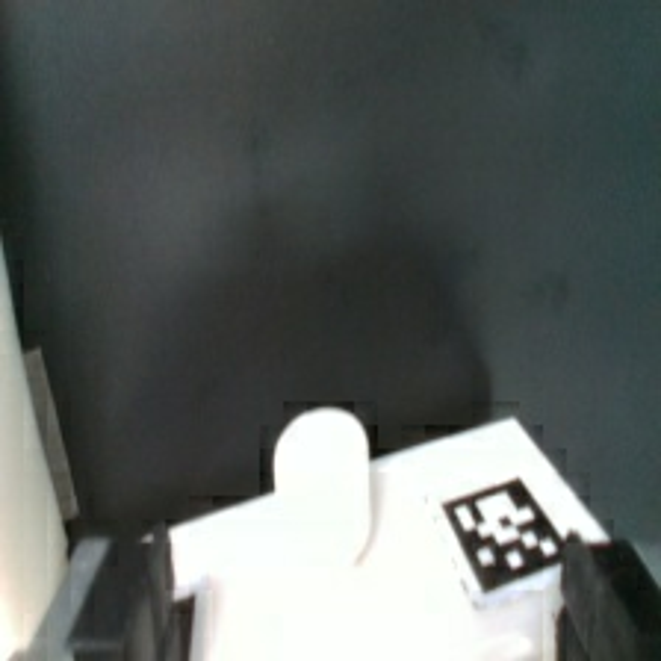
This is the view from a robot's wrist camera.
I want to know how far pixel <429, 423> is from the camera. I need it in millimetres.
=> 131 mm.
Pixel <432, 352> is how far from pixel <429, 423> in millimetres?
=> 12 mm.
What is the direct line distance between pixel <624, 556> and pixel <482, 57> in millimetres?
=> 74 mm.
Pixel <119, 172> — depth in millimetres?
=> 107 mm.
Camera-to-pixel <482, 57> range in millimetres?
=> 118 mm.
